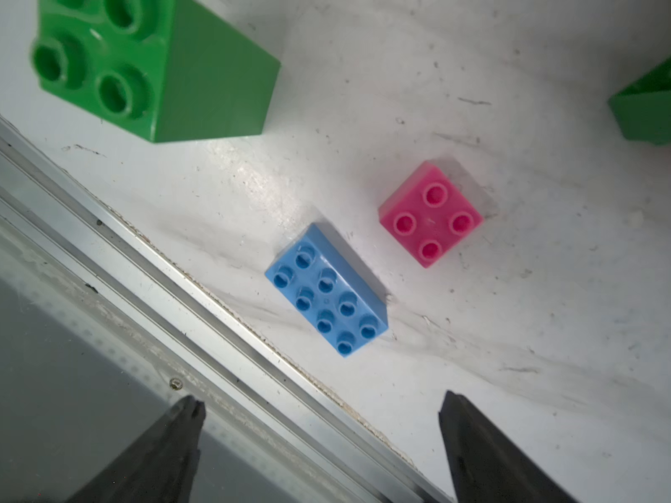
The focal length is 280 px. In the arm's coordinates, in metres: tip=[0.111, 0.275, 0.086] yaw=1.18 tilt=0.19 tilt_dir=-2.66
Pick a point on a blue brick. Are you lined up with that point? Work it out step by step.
Blue brick: at (326, 291)
Spot straight below the gripper: (338, 318)
Offset right in the picture ≈ -0.006 m
Offset up in the picture ≈ 0.016 m
Picture right, in the arm's axes = (cos(yaw), sin(yaw)) = (cos(1.18), sin(1.18)) = (0.381, 0.925)
Picture up, in the arm's axes = (-sin(yaw), cos(yaw)) = (-0.925, 0.381)
Move = offset right · picture right + offset up · picture up = -0.006 · (0.381, 0.925) + 0.016 · (-0.925, 0.381) = (-0.017, 0.001) m
Target = tip + move = (0.111, 0.275) + (-0.017, 0.001) = (0.094, 0.276) m
Length of the move = √((-0.017)² + 0.001²) = 0.017 m
Lined up (within 0.02 m)? 0.017 < 0.02, so yes
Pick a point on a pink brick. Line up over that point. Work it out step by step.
Pink brick: at (430, 217)
Spot straight below the gripper: (338, 318)
Offset right in the picture ≈ 0.038 m
Offset up in the picture ≈ 0.051 m
Picture right, in the arm's axes = (cos(yaw), sin(yaw)) = (cos(1.18), sin(1.18)) = (0.381, 0.925)
Picture up, in the arm's axes = (-sin(yaw), cos(yaw)) = (-0.925, 0.381)
Move = offset right · picture right + offset up · picture up = 0.038 · (0.381, 0.925) + 0.051 · (-0.925, 0.381) = (-0.033, 0.055) m
Target = tip + move = (0.111, 0.275) + (-0.033, 0.055) = (0.078, 0.330) m
Length of the move = √((-0.033)² + 0.055²) = 0.064 m
Lined up before the move (within 0.02 m)? 0.064 ≥ 0.02, so no
